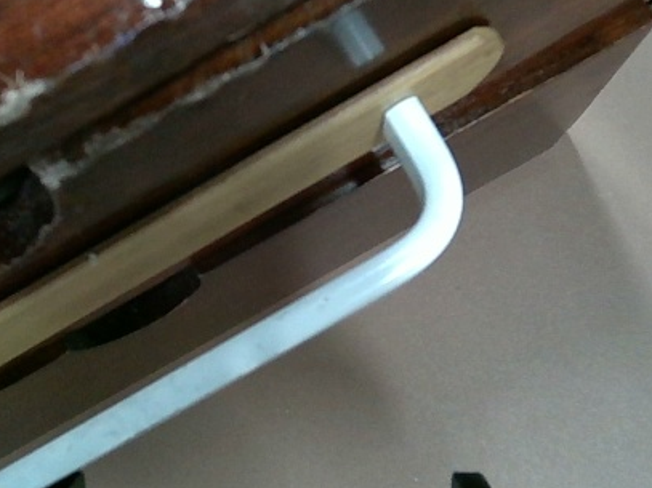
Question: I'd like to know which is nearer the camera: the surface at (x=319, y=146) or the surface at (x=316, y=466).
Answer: surface at (x=319, y=146)

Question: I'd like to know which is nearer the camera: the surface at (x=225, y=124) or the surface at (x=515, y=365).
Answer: surface at (x=225, y=124)

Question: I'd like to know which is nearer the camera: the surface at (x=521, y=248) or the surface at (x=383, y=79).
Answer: surface at (x=383, y=79)

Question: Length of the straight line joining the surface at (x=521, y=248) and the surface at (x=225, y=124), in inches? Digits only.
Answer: 8.0

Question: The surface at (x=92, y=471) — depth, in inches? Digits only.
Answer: 10.6

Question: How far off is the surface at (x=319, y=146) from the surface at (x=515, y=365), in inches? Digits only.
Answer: 7.0

